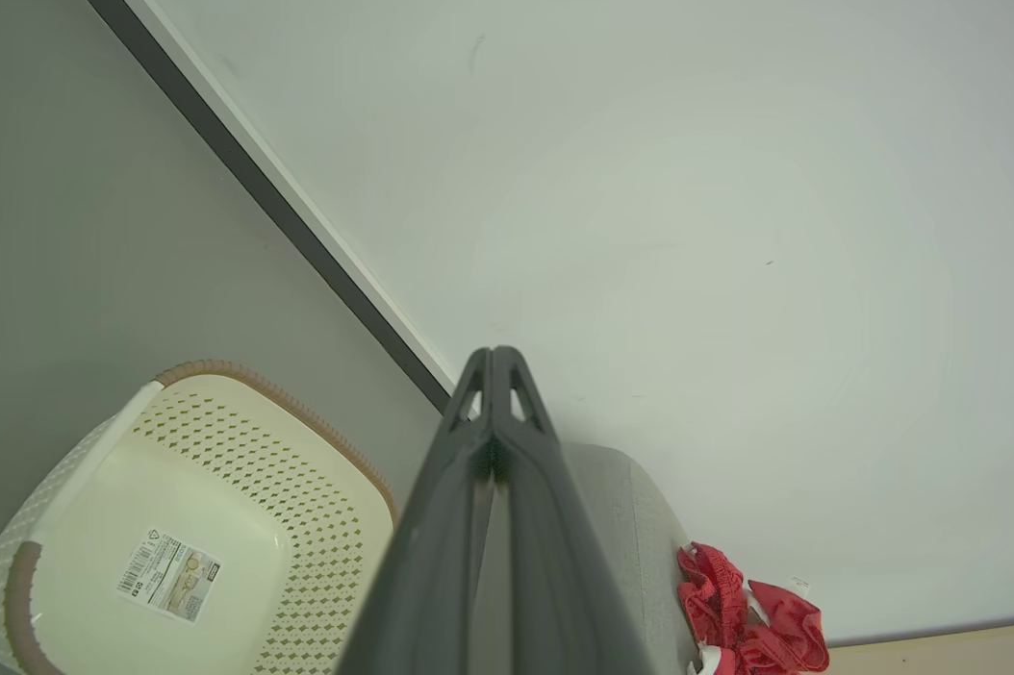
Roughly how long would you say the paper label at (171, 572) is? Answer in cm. The true length of the paper label at (171, 572), not its pixel size, is 8.0 centimetres.
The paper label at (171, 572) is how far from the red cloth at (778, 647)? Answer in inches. The estimated distance from the paper label at (171, 572) to the red cloth at (778, 647) is 26.3 inches.
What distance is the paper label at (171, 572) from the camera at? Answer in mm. Relative to the camera, the paper label at (171, 572) sits at a depth of 422 millimetres.
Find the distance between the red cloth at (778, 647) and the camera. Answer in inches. The estimated depth of the red cloth at (778, 647) from the camera is 21.2 inches.
